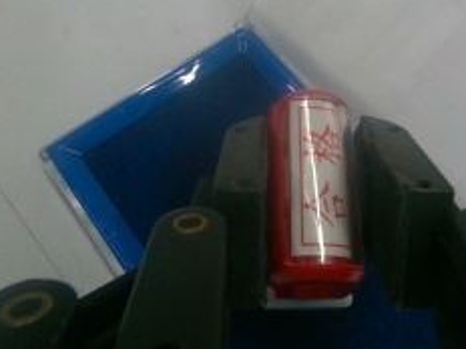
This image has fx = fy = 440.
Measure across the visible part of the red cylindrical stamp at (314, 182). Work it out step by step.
Physical span ≈ 4.3 cm
Edges: (313, 91), (316, 297)
Span in the image = √((316 - 313)² + (297 - 91)²) = 206 px
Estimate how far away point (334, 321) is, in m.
0.124
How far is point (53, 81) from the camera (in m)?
0.168
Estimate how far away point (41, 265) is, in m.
0.140
